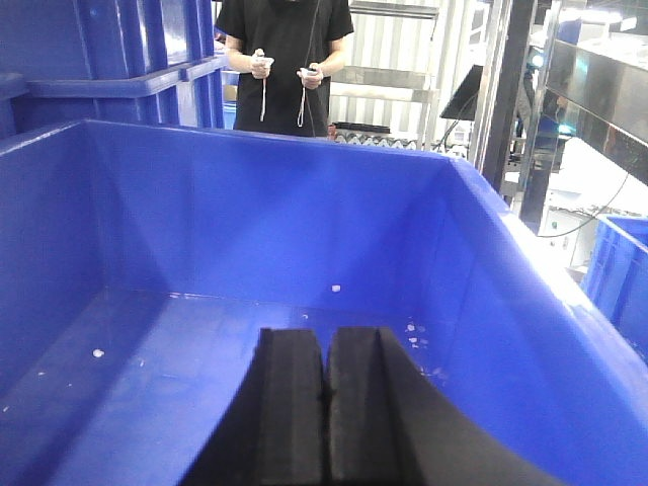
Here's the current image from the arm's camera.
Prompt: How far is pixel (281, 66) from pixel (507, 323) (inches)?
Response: 61.6in

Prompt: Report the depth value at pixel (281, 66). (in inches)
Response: 66.8in

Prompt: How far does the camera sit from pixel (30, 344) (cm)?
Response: 38.3cm

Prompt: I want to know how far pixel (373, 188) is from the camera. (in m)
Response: 0.451m

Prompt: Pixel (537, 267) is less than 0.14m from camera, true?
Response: No

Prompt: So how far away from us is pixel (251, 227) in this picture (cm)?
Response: 47.0cm

